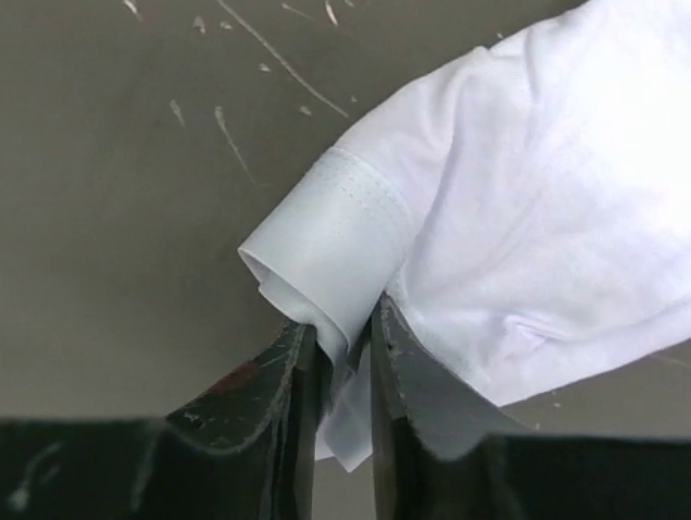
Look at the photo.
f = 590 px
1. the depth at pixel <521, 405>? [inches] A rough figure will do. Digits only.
7
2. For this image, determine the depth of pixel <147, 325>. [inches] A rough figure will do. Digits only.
6
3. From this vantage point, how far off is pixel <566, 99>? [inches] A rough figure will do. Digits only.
5
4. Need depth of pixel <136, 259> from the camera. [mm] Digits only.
141
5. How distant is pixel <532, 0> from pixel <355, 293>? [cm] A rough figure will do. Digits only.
8
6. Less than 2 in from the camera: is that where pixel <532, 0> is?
no
